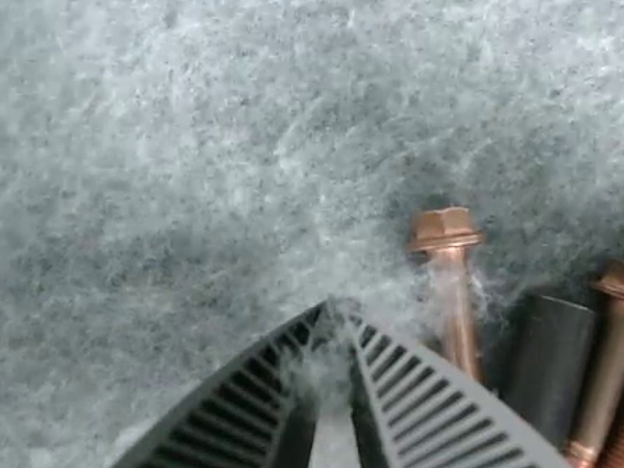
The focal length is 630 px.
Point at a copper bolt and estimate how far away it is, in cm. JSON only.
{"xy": [449, 292], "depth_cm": 15.8}
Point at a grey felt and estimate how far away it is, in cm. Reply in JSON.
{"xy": [133, 74], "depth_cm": 16.9}
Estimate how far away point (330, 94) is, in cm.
16.7
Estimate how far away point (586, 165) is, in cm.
16.1
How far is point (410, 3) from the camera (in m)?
0.17
